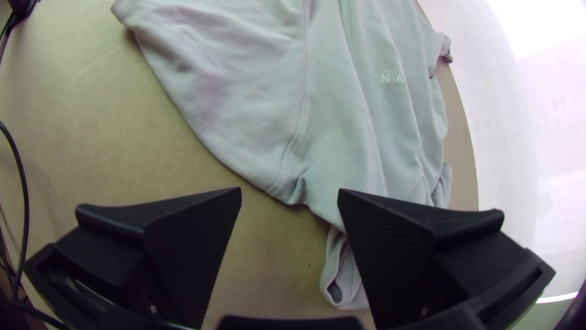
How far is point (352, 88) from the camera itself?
0.157m

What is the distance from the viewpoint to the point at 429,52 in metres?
0.258

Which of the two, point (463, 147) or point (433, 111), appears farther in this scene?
point (463, 147)

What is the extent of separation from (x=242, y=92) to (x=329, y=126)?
71mm

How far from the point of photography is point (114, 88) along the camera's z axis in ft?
0.355

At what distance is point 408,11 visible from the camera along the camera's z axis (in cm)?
25.9

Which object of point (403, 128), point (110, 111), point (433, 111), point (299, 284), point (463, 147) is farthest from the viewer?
point (463, 147)

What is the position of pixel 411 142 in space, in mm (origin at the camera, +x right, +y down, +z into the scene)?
(113, -19, 187)

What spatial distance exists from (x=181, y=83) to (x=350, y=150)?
0.130m

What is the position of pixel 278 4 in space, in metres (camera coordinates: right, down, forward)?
(-0.013, -0.151, 0.164)

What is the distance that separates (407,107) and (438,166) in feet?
0.307

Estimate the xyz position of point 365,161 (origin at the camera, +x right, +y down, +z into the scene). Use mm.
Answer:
(53, -2, 153)

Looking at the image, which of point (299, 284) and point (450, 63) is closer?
point (299, 284)

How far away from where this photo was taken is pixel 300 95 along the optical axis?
16.5 centimetres

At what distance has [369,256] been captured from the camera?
8.3cm

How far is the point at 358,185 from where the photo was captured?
0.154m

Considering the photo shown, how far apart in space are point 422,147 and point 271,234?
190mm

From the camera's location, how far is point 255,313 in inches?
5.64

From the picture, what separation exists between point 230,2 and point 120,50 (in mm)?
104

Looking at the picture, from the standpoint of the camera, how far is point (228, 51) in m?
0.145

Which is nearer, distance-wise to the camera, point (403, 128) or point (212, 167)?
point (212, 167)

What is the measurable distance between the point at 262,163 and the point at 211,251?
0.258 ft

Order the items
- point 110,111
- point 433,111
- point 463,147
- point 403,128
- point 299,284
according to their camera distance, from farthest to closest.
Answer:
point 463,147, point 433,111, point 403,128, point 299,284, point 110,111
